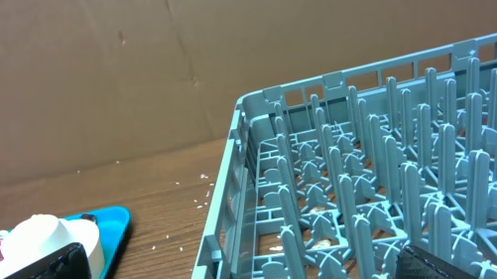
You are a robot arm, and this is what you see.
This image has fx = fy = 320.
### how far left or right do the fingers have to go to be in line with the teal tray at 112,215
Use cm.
Left: 19.2 centimeters

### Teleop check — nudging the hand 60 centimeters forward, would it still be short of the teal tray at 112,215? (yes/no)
No

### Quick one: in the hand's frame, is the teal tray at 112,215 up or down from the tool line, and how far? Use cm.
Down: 22.2 centimeters

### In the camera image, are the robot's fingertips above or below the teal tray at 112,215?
Below

